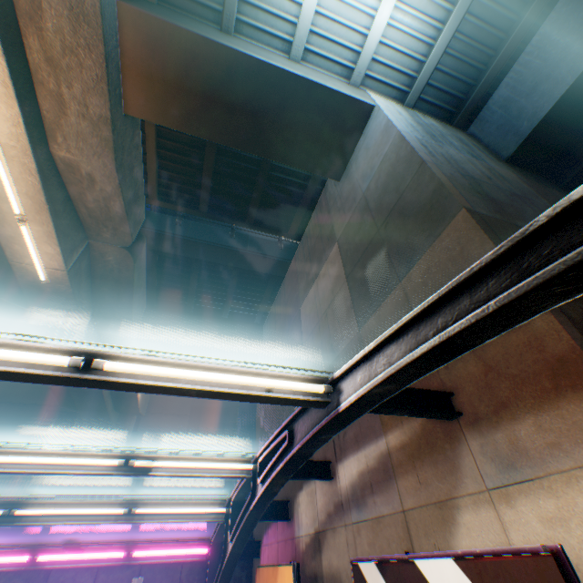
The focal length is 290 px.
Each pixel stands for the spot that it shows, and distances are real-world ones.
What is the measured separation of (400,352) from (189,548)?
10613 millimetres

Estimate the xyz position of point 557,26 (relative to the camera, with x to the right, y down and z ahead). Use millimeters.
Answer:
(6395, -6351, 6996)

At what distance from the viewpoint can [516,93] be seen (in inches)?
304

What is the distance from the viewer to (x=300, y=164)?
27.3 ft

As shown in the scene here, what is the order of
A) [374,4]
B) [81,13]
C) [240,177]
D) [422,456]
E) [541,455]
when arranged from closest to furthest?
[541,455]
[422,456]
[81,13]
[374,4]
[240,177]

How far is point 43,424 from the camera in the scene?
27.6 meters

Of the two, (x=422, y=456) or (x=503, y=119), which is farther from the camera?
(x=503, y=119)

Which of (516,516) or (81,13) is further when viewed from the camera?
(81,13)

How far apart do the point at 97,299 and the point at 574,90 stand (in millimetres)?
15415

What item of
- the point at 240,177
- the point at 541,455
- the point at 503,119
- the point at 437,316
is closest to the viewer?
the point at 437,316

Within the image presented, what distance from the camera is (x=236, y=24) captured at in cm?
730

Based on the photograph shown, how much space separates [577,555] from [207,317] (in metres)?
14.3

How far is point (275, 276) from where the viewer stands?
13.6 m

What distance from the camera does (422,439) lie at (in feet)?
12.8

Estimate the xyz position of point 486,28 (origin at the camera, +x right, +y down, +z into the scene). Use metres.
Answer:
(5.01, -6.74, 7.48)

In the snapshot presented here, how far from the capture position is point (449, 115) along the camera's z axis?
9.04 meters

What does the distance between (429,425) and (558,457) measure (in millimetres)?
1486

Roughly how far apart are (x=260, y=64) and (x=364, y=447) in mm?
8284

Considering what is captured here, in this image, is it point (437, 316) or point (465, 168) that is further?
point (465, 168)

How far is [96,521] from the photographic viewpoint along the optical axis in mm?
6398

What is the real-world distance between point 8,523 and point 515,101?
15.4 meters

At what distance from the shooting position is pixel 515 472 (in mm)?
2771

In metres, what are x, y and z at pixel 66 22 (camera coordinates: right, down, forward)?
(-4.16, -4.96, 5.38)
